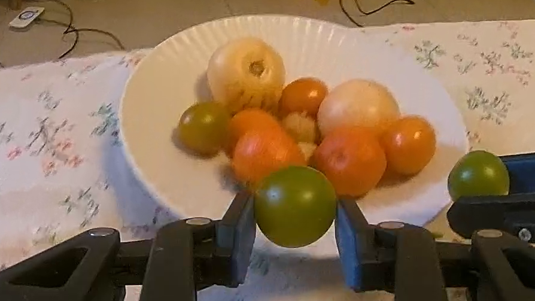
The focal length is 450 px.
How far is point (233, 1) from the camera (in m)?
1.10
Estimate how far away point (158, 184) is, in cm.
20.3
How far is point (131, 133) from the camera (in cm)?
22.6
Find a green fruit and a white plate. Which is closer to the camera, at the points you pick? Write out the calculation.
Green fruit: at (295, 203), depth ≈ 14.6 cm
White plate: at (166, 82), depth ≈ 27.5 cm
Compare the depths: 14.6 < 27.5
Closer: green fruit
